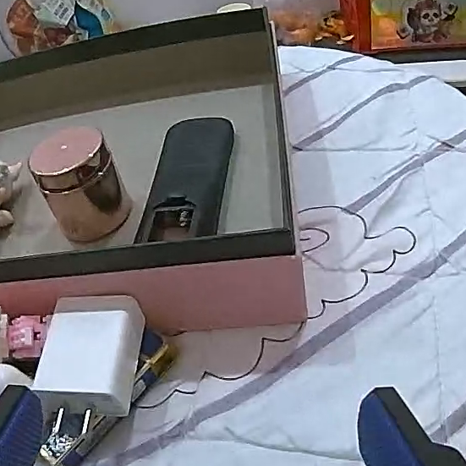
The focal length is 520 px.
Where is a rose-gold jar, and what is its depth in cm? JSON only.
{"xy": [79, 184], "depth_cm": 26.0}
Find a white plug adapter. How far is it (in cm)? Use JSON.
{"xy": [89, 358], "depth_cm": 20.2}
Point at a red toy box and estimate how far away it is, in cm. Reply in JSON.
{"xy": [413, 6], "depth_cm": 83.9}
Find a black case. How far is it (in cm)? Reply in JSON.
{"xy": [191, 179], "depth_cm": 28.2}
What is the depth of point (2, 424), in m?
0.094
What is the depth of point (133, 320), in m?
0.218
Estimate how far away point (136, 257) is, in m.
0.207
